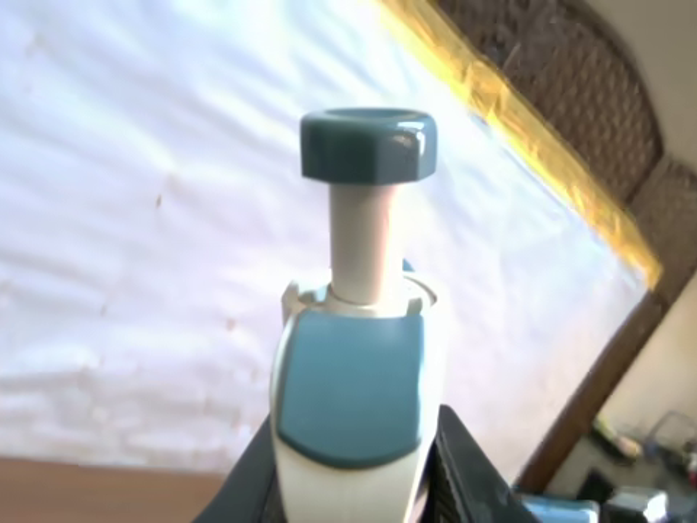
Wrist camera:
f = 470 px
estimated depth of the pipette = 6.9 cm.
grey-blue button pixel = [368, 146]
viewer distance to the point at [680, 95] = 89.1 cm.
